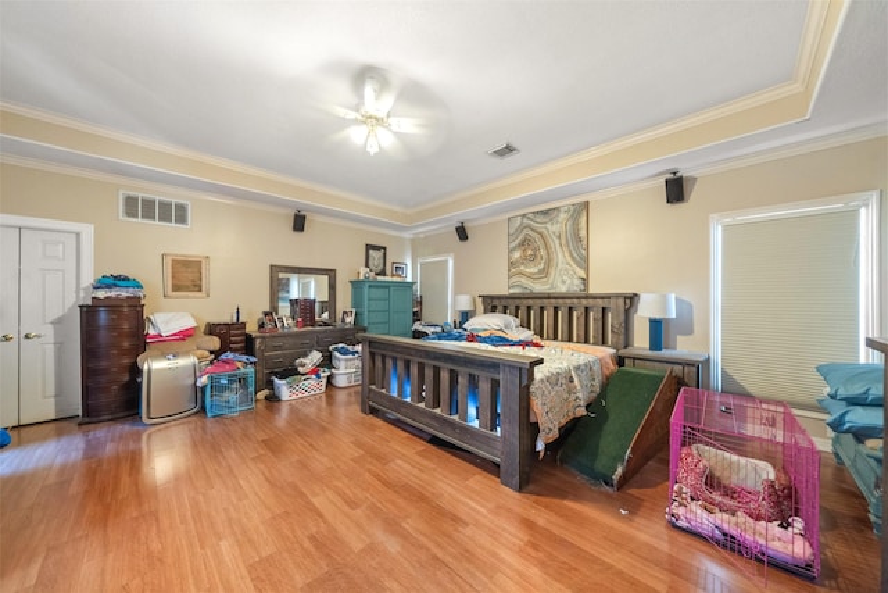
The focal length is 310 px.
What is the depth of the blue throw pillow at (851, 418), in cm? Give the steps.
Edges: (818, 402), (883, 413)
Real size ≈ 33.9 cm
Apparent size = sqrt((883 - 818)^2 + (413 - 402)^2) = 66 px
Depth = focal length * real size / apparent size = 310 * 33.9 / 66 = 159.2 cm
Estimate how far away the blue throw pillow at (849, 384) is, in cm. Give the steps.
Edges: (816, 371), (883, 371)
Real size ≈ 37.7 cm
Apparent size = 883 - 816 = 67 px
Depth = focal length * real size / apparent size = 310 * 37.7 / 67 = 174.4 cm
